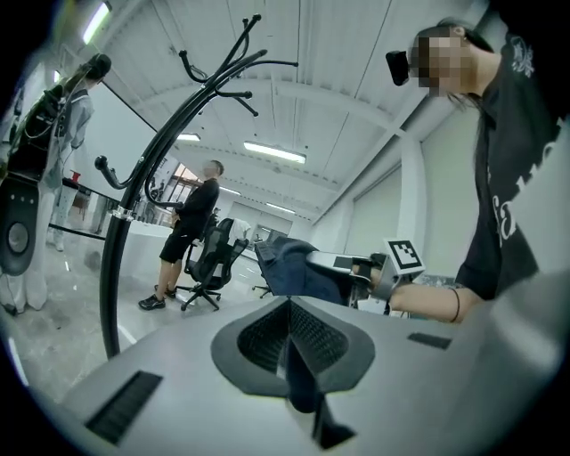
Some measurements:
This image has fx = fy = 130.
What's the distance between the cloth at <289, 267> and the surface at <224, 301>?
7 ft

distance the surface at <307, 157> and the surface at <195, 196>
7 ft

What distance is the surface at <288, 126> from the camera at?
7 ft

how far is the surface at <215, 114> from the surface at <274, 141> in real life
4 ft

When you look at this picture and think about how far things are from the camera, which would you say is nearer, the surface at <195, 196> or the cloth at <289, 267>?
the cloth at <289, 267>

How far from the camera would you say the surface at <274, 141> is?
8 ft

